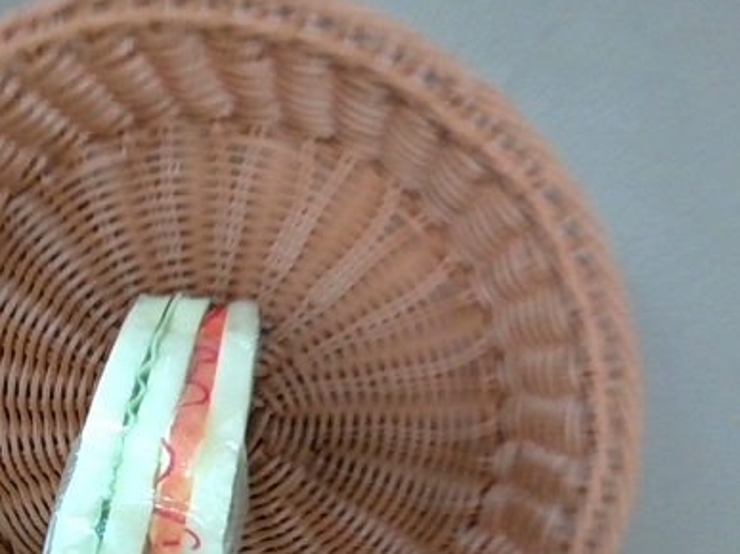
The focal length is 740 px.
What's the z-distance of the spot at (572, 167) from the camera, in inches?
11.6 in.
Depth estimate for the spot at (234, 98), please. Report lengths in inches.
10.4 in.
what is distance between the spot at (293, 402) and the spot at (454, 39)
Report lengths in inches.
5.9 in.
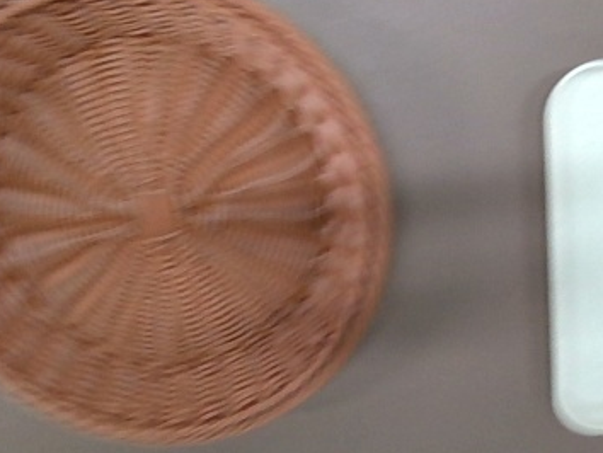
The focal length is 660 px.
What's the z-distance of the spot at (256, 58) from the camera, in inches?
16.0 in.
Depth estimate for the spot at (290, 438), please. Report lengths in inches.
19.4 in.
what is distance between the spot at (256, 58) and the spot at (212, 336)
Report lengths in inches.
7.4 in.
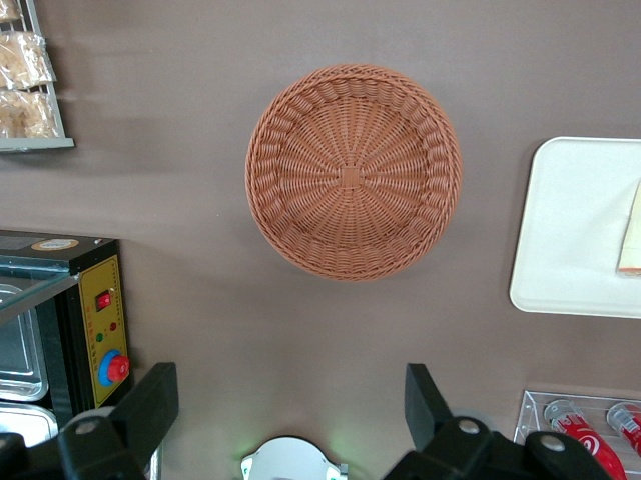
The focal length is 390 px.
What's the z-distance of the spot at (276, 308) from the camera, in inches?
25.7 in.
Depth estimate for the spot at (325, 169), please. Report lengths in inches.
22.4 in.
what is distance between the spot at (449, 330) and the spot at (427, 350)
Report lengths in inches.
2.0 in.
